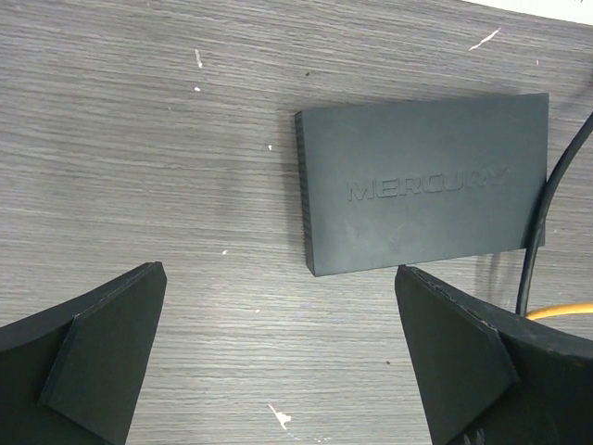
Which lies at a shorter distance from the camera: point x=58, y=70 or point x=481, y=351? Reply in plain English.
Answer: Point x=481, y=351 is nearer the lens.
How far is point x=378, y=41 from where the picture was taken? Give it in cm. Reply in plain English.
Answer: The depth is 25.4 cm.
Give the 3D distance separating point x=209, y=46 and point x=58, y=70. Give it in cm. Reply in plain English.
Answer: Just about 8.7 cm.
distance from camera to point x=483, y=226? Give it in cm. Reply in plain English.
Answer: Roughly 25.7 cm.
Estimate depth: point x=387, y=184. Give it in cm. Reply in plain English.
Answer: Point x=387, y=184 sits about 24.2 cm away.
